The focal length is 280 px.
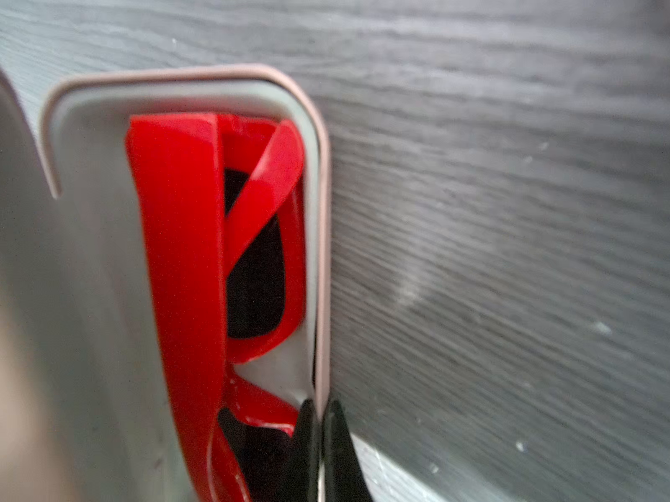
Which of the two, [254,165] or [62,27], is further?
[62,27]

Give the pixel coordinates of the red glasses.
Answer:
(184, 261)

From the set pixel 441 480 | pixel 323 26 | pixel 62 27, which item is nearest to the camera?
pixel 323 26

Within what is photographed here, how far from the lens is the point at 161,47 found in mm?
85

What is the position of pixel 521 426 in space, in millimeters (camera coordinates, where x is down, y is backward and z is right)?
(37, -64, 42)

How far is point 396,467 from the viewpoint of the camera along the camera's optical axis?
0.09 m

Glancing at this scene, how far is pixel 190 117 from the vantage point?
6.1 centimetres

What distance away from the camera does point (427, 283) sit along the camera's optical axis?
0.217 ft

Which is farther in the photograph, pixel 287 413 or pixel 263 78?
pixel 287 413

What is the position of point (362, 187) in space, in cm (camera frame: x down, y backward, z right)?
(-1.4, -6.7, 0.6)

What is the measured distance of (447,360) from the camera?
0.07m

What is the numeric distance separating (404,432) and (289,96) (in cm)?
9.1

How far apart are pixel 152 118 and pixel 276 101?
28mm

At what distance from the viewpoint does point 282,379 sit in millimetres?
97

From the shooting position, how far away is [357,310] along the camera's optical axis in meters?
0.08

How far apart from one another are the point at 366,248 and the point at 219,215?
3.7cm

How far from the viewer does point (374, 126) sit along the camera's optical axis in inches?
2.40
